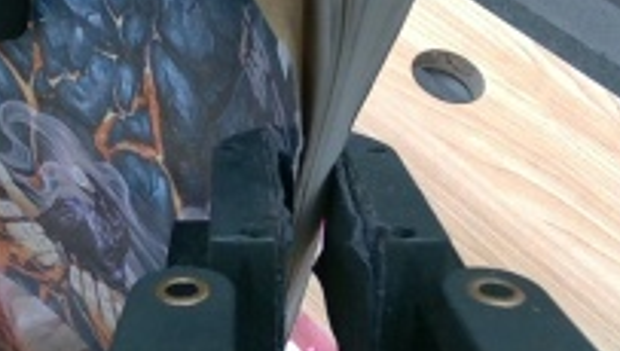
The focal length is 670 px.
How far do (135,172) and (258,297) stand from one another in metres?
0.10

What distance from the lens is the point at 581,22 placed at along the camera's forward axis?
1552 millimetres

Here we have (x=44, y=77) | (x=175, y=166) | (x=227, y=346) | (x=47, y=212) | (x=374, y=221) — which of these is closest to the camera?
(x=227, y=346)

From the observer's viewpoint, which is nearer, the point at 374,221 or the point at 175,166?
the point at 374,221

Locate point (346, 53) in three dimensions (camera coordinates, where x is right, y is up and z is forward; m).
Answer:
(0.004, 0.015, 0.082)

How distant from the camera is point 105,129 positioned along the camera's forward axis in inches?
6.54

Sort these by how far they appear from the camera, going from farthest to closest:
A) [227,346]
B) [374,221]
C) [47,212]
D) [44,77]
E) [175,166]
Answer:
1. [47,212]
2. [44,77]
3. [175,166]
4. [374,221]
5. [227,346]

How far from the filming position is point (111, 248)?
0.20m

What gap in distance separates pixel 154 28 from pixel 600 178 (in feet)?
1.18

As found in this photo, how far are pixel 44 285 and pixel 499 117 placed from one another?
0.980 ft

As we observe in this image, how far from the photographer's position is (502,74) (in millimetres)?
460

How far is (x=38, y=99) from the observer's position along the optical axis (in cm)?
18.5

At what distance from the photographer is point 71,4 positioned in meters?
0.15

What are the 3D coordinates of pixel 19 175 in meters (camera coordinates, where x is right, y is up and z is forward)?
(-0.096, 0.000, 0.211)

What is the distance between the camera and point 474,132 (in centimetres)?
42.1

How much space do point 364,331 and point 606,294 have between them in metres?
0.33

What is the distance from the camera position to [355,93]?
0.287 feet

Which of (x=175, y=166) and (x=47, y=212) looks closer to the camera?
(x=175, y=166)

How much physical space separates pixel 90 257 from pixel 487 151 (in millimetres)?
272

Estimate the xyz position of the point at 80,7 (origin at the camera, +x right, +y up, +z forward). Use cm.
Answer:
(-5.3, 3.9, 14.8)

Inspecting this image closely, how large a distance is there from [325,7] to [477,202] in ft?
1.07

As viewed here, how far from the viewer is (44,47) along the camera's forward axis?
6.69 inches
